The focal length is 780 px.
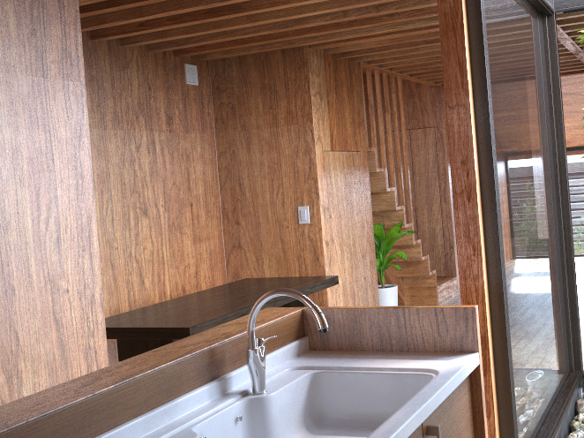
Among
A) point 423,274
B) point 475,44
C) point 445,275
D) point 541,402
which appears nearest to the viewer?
point 475,44

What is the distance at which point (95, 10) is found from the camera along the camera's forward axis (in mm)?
4045

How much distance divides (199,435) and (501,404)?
62.9 inches

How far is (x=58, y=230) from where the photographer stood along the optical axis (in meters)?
2.74

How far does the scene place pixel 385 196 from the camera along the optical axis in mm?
7008

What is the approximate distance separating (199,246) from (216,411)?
379 centimetres

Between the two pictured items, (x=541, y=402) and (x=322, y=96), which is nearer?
(x=541, y=402)

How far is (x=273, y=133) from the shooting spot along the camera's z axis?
571cm

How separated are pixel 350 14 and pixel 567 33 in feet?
6.83

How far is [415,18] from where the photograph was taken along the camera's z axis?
187 inches

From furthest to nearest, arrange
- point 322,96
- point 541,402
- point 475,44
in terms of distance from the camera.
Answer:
point 322,96 > point 541,402 > point 475,44

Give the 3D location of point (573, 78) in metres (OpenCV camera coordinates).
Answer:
(3.49, -1.74, 9.39)

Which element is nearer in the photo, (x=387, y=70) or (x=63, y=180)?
(x=63, y=180)

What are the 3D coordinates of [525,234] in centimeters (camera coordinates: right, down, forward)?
(116, 8, 383)

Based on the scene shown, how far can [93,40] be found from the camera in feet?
15.7

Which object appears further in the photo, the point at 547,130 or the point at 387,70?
the point at 387,70

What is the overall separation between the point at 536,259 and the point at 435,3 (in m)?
1.54

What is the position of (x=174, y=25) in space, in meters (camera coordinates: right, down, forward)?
(-0.67, -1.11, 4.50)

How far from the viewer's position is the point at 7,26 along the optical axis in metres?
2.58

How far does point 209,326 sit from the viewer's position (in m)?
3.79

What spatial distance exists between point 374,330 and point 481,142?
102 centimetres

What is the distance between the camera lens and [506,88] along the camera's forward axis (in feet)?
12.0

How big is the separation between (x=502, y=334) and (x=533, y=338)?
3.02 feet
